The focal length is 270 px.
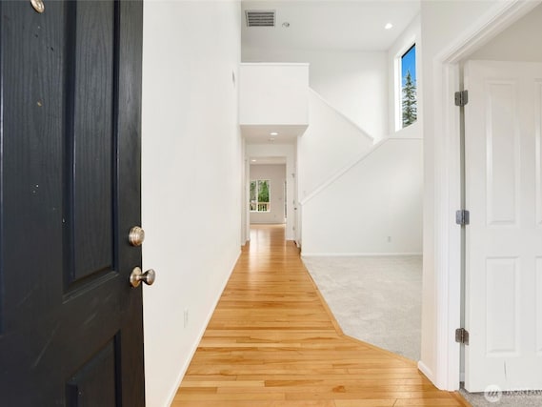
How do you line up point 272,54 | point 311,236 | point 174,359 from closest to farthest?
point 174,359 < point 311,236 < point 272,54

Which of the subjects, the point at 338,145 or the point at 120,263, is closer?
the point at 120,263

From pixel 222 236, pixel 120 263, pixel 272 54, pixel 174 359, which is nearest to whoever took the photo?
pixel 120 263

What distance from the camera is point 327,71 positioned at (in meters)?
8.22

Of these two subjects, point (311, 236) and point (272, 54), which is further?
point (272, 54)

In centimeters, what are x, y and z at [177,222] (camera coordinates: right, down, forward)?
(-56, 11, 160)

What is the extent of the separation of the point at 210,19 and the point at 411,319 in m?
3.50

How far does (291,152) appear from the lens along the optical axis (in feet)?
24.1

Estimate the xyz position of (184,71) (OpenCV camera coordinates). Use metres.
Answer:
(-0.57, -0.87, 1.76)

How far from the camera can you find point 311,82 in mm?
8233

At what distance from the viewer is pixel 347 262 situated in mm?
4832

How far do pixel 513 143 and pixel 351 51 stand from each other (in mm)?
7957

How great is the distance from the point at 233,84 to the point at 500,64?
366cm

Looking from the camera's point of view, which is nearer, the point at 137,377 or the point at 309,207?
the point at 137,377

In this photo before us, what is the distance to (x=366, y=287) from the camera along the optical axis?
3.50 meters

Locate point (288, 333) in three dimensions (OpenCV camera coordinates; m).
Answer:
(0.14, 1.10, 2.28)

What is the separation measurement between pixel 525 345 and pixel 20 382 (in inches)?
91.6

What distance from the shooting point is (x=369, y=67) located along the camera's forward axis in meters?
8.28

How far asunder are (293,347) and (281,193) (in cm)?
1062

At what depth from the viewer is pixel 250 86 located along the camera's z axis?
5401 millimetres

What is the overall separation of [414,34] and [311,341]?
7.92 meters

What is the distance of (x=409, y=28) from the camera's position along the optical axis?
23.2ft

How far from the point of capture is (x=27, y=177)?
1.54ft
